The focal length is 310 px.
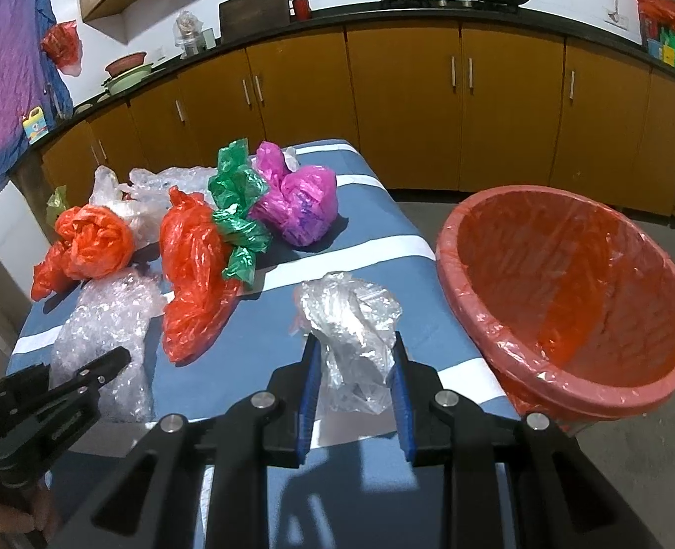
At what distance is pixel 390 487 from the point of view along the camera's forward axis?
123mm

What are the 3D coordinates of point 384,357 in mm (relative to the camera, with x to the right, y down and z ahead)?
(16, 28, 99)

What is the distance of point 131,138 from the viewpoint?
118.2 centimetres

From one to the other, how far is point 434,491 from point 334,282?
11.4 cm

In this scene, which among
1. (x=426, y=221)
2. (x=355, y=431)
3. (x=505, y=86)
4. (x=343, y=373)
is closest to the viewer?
(x=343, y=373)

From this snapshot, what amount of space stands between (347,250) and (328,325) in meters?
0.16

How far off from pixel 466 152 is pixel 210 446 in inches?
45.64

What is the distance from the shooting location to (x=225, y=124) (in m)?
1.12

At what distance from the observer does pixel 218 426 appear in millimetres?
67

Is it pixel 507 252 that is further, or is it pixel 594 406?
pixel 507 252

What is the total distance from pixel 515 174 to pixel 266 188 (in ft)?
3.65

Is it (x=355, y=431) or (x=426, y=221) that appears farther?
(x=426, y=221)

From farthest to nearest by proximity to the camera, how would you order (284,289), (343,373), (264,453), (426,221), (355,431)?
(426,221), (284,289), (355,431), (343,373), (264,453)

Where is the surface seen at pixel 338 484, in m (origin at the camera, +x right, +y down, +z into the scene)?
(-0.001, 0.106, 0.128)

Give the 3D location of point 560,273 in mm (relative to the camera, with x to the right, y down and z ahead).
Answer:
(299, 0, 331)

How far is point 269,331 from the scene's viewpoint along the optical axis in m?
0.21

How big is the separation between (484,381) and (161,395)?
0.701 ft

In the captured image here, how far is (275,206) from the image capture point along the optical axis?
249 millimetres

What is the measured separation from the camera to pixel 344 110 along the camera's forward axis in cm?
98.8

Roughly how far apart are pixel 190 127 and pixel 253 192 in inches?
50.23

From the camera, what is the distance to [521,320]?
39.2 cm

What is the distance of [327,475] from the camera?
0.13 metres

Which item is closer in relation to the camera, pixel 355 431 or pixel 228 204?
pixel 355 431
